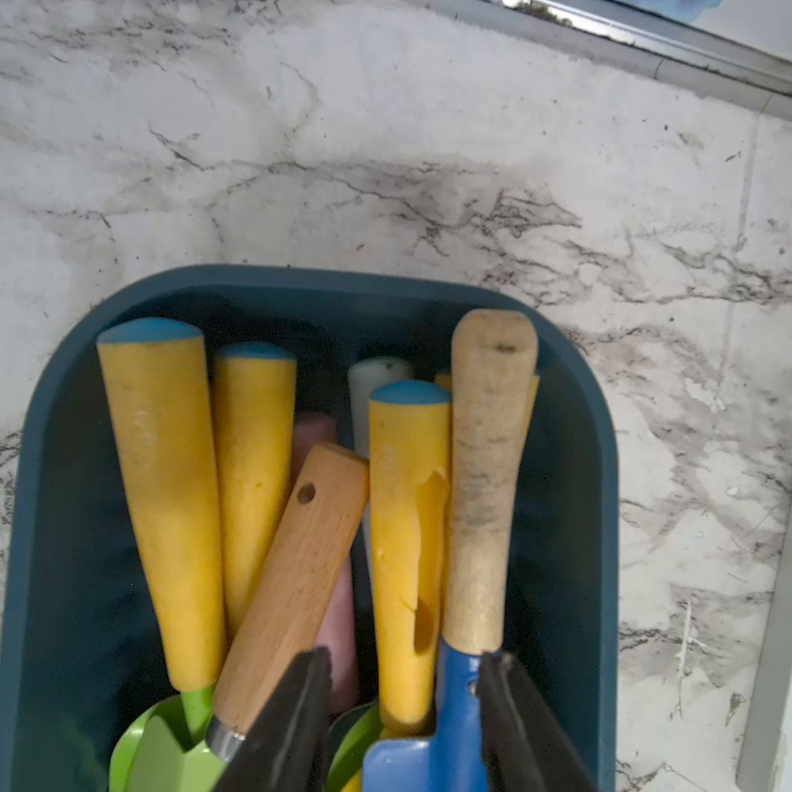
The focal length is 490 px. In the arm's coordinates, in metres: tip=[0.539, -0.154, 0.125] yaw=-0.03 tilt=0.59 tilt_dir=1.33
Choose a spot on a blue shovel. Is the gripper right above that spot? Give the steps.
Blue shovel: pixel (422, 777)
Spot straight below the gripper: (379, 599)
Gap right in the image ~ 0.014 m
Gap up in the image ~ -0.051 m
Image right, in the arm's axes = (cos(yaw), sin(yaw)) = (cos(-0.03), sin(-0.03)) = (1.000, -0.030)
Image up, in the arm's axes = (-sin(yaw), cos(yaw)) = (0.030, 1.000)
Move = gap right * image right + gap up * image up = 0.014 * (1.000, -0.030) + (-0.051) * (0.030, 1.000) = (0.012, -0.051) m
Goal = tip + move = (0.539, -0.154) + (0.012, -0.051) = (0.551, -0.205) m
Distance to move = sqrt(0.012**2 + (-0.051)**2) = 0.052 m
Lined up (within 0.02 m)? 0.052 >= 0.02, so no
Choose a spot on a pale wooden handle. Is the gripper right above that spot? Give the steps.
Pale wooden handle: pixel (317, 530)
Spot straight below the gripper: (379, 599)
Gap right in the image ~ -0.019 m
Gap up in the image ~ 0.019 m
Image right, in the arm's axes = (cos(yaw), sin(yaw)) = (cos(-0.03), sin(-0.03)) = (1.000, -0.030)
Image up, in the arm's axes = (-sin(yaw), cos(yaw)) = (0.030, 1.000)
Move = gap right * image right + gap up * image up = -0.019 * (1.000, -0.030) + 0.019 * (0.030, 1.000) = (-0.018, 0.020) m
Goal = tip + move = (0.539, -0.154) + (-0.018, 0.020) = (0.521, -0.134) m
Distance to move = sqrt((-0.018)**2 + 0.020**2) = 0.027 m
Lined up (within 0.02 m)? 0.027 >= 0.02, so no
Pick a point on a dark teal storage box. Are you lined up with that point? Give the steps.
Dark teal storage box: pixel (80, 635)
Spot straight below the gripper: (379, 599)
Gap right in the image ~ -0.089 m
Gap up in the image ~ -0.010 m
Image right, in the arm's axes = (cos(yaw), sin(yaw)) = (cos(-0.03), sin(-0.03)) = (1.000, -0.030)
Image up, in the arm's axes = (-sin(yaw), cos(yaw)) = (0.030, 1.000)
Move = gap right * image right + gap up * image up = -0.089 * (1.000, -0.030) + (-0.010) * (0.030, 1.000) = (-0.089, -0.007) m
Goal = tip + move = (0.539, -0.154) + (-0.089, -0.007) = (0.450, -0.161) m
Distance to move = sqrt((-0.089)**2 + (-0.007)**2) = 0.089 m
Lined up (within 0.02 m)? 0.089 >= 0.02, so no
